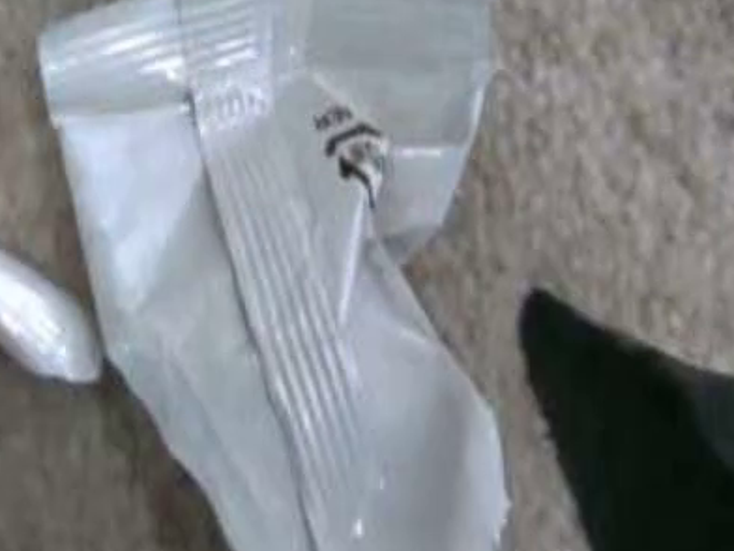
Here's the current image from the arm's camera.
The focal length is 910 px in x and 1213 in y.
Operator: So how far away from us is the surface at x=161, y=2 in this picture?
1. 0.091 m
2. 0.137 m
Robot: 2. 0.137 m
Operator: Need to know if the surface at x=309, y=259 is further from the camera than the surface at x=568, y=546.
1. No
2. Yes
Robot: 1. No
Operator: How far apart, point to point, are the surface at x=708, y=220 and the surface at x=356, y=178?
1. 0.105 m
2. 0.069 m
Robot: 2. 0.069 m
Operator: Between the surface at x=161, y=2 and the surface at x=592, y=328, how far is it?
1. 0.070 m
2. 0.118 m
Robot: 1. 0.070 m
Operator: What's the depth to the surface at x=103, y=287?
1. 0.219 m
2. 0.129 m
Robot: 2. 0.129 m
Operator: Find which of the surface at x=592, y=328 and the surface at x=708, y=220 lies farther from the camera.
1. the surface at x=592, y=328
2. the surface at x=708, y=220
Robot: 2. the surface at x=708, y=220
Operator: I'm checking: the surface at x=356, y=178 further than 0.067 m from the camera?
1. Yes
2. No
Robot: 1. Yes
